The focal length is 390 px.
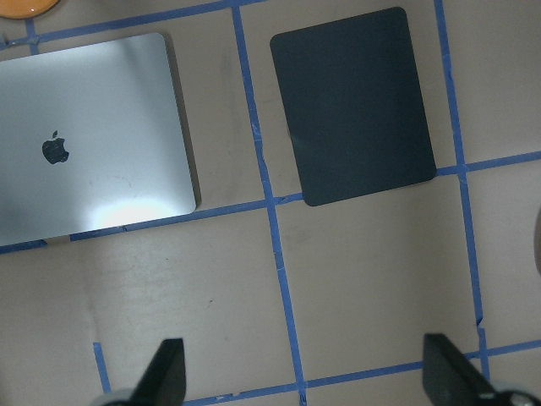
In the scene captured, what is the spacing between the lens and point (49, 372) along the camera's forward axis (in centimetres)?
50.3

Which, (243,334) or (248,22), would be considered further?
(243,334)

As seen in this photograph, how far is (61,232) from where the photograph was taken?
1.575 ft

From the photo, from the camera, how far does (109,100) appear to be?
1.528 ft

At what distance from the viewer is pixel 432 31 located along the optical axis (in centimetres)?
46.5

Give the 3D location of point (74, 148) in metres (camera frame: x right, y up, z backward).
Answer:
(-0.236, 0.065, -0.470)

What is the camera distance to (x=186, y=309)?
0.496 meters

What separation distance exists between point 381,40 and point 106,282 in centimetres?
44.6

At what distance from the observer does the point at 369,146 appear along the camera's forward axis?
0.475m

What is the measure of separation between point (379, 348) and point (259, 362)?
15.4 cm

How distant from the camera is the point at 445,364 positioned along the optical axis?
126mm

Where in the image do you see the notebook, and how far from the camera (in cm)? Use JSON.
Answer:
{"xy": [84, 135], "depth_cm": 46.9}

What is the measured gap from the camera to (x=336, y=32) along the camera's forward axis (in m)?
0.462

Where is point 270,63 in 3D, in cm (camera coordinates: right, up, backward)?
(-0.2, 16.6, -46.7)

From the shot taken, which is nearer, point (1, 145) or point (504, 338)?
point (1, 145)

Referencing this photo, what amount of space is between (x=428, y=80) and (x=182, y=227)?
1.140 feet

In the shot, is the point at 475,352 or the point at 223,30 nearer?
the point at 223,30

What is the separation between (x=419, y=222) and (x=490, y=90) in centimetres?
18.0
